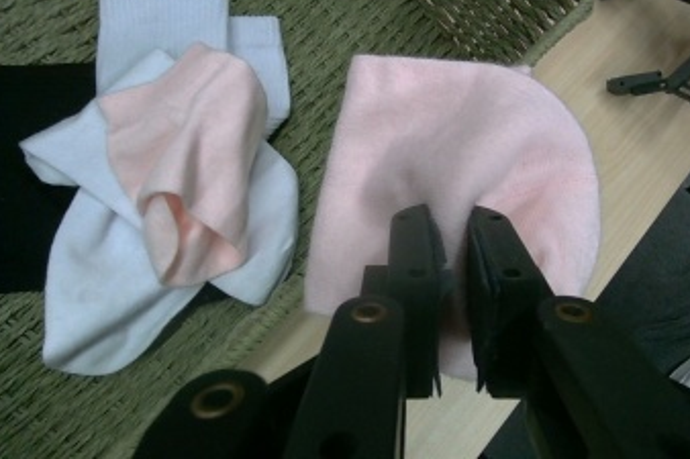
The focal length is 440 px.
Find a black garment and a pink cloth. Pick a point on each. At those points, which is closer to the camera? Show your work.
Black garment: pixel (27, 96), depth ≈ 23.5 cm
Pink cloth: pixel (456, 139), depth ≈ 12.0 cm
Depths: 12.0 < 23.5
Answer: pink cloth
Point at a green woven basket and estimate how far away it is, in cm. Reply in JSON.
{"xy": [462, 15], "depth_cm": 29.8}
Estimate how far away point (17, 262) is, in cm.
22.6
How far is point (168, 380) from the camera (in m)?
0.248
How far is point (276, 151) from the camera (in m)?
0.267
